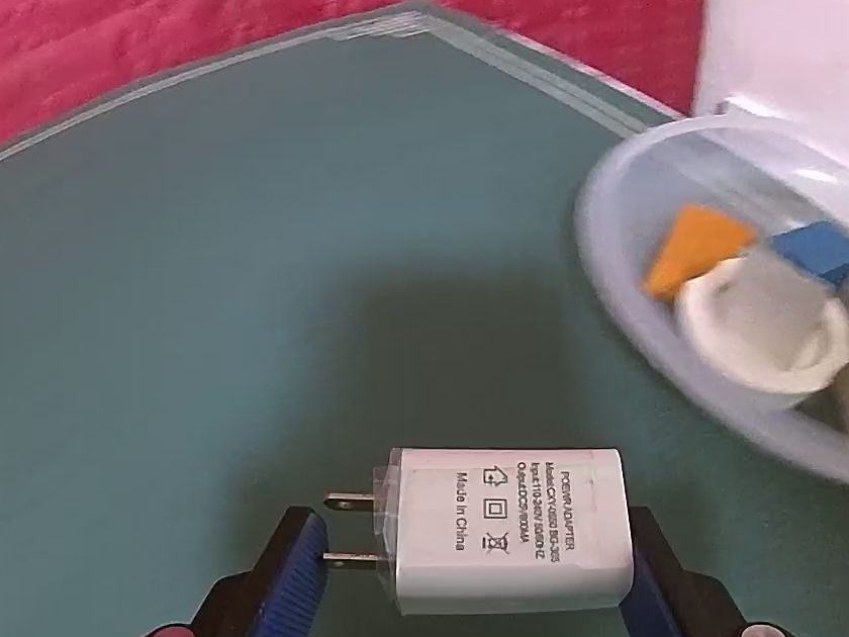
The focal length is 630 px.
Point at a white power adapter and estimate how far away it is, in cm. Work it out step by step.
Position in the image: (471, 528)
Endpoints: (375, 532), (628, 527)
Apparent size = √((628 - 375)² + (532 - 527)²) = 253 px
Actual size ≈ 4.6 cm
Distance from the camera = focal length × actual size / apparent size = 630 × 4.6 / 253 = 11.5 cm
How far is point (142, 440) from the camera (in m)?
0.209
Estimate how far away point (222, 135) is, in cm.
37.0
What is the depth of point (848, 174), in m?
0.291
